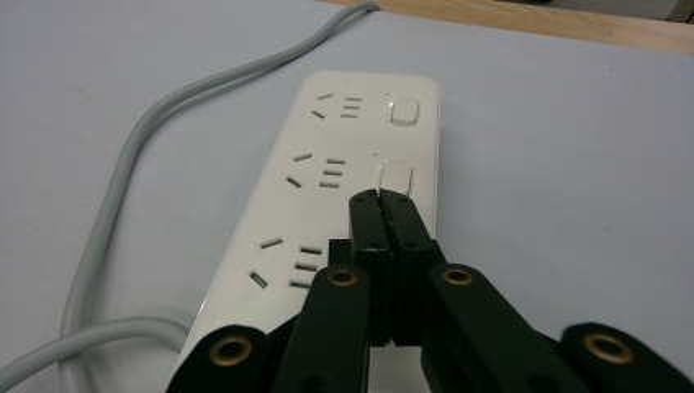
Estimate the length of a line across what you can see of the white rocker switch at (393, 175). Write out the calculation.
Real size ≈ 1.2 cm
Edges: (381, 174), (412, 178)
Size in pixels = √((412 − 381)² + (178 − 174)²) = 31 px
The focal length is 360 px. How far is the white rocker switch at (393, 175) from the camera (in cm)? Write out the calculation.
Distance from the camera = focal length × real size / size in pixels = 360 × 1.2 / 31 = 13.9 cm
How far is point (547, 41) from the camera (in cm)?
24.4
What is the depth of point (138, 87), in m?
0.238
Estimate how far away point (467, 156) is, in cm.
18.2
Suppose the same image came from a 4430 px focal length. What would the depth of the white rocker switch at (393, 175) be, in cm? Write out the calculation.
Distance from the camera = focal length × real size / size in pixels = 4430 × 1.2 / 31 = 171.5 cm
